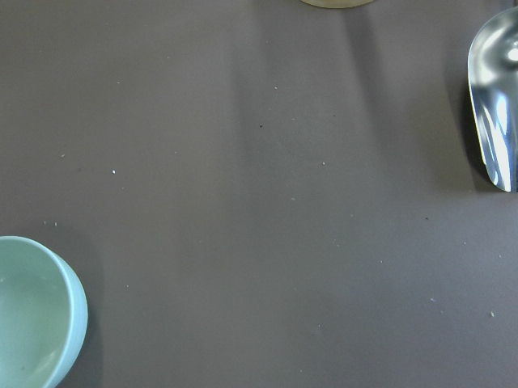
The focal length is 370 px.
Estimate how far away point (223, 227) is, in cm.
33.4
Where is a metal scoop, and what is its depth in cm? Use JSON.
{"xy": [494, 52], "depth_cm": 31.8}
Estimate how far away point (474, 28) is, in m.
0.36
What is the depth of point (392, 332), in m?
0.29
